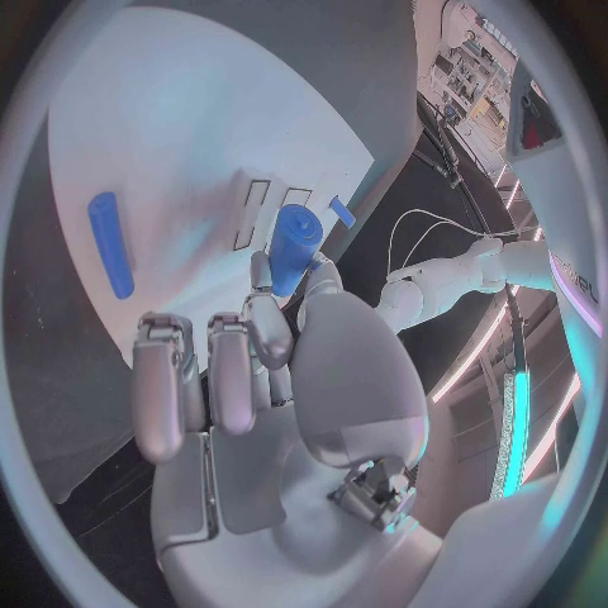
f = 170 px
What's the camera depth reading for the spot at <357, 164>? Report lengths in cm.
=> 23.1 cm
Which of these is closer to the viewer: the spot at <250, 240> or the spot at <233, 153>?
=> the spot at <233, 153>
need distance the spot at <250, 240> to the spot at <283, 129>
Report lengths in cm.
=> 8.1 cm
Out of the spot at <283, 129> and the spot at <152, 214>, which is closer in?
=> the spot at <152, 214>
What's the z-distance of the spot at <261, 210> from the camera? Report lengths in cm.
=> 13.2 cm
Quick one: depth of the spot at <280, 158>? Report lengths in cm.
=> 12.2 cm
